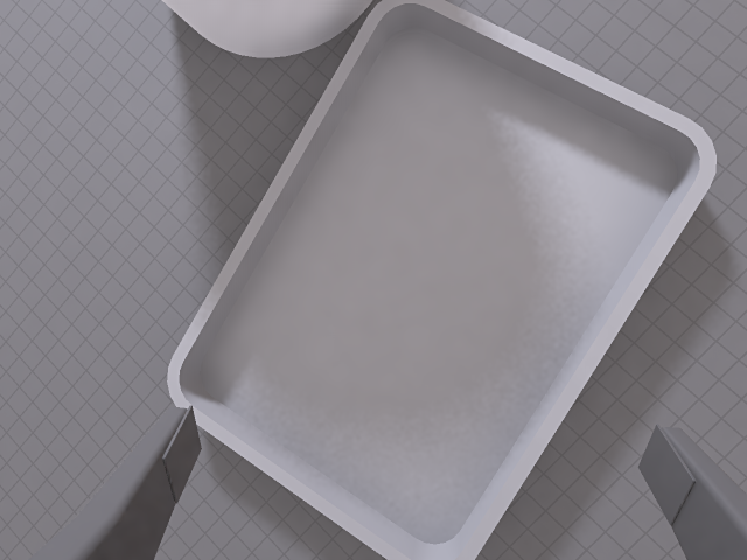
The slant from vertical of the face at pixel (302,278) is 90°.
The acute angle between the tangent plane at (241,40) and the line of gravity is 4°.
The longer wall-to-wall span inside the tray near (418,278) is 22.0 cm.
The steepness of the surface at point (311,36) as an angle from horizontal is 86°.
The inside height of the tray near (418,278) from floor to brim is 2.0 cm.
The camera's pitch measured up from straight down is 9°.
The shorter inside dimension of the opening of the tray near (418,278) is 15.6 cm.
